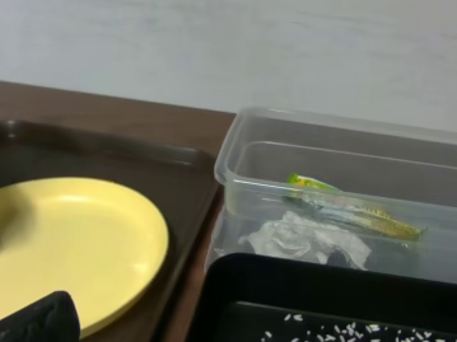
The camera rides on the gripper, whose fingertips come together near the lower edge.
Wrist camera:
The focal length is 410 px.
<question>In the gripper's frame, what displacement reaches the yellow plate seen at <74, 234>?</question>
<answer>Left by 170 millimeters, then down by 119 millimeters, then forward by 225 millimeters.</answer>
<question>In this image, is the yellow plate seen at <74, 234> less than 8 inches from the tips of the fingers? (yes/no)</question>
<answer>No.</answer>
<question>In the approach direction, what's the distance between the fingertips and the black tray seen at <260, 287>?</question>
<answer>171 millimeters.</answer>
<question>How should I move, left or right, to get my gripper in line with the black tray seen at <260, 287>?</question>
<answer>Left.</answer>
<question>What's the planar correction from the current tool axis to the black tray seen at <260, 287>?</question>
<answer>Left by 10 millimeters, then down by 130 millimeters.</answer>
